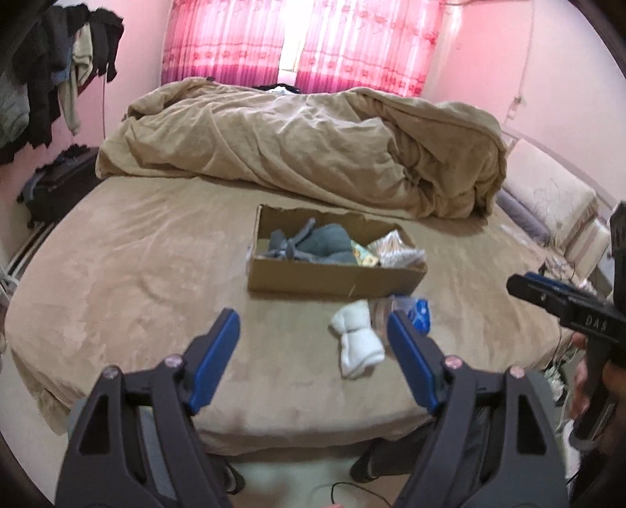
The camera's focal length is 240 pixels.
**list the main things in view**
A bed with a beige duvet, a cardboard box with items in it, a rolled white cloth item, pink curtains, hanging clothes, a pillow and black-and-blue grippers.

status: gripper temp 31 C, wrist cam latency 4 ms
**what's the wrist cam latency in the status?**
4 ms

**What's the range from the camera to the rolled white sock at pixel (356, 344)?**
0.265 metres

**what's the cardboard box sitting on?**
On the bed.

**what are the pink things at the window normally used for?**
Curtains are used to block light and give privacy.

